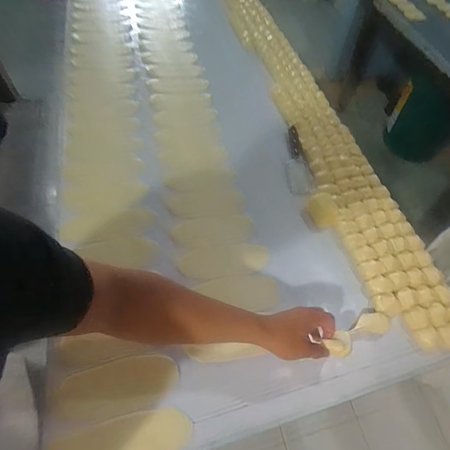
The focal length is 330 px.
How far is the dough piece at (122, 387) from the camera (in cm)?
52.3
